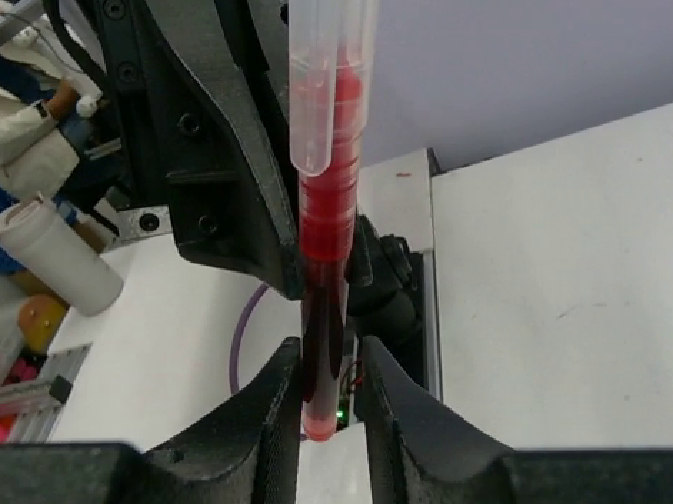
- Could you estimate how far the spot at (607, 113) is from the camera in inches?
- 27.3 inches
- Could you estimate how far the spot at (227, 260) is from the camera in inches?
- 6.3 inches
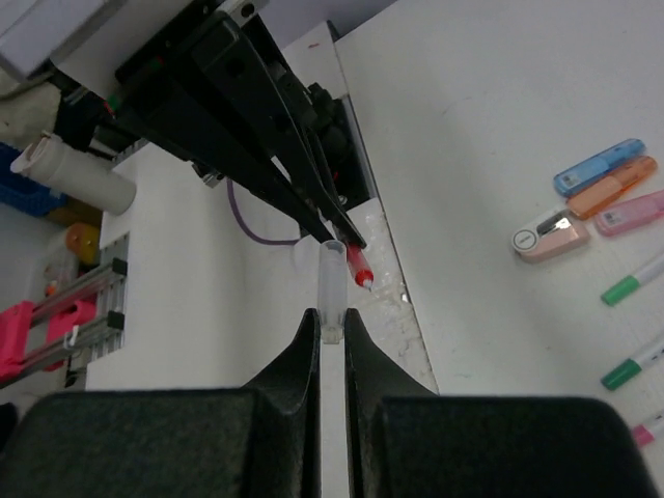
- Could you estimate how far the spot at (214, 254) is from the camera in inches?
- 25.7 inches
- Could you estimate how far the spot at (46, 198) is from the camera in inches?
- 83.0 inches
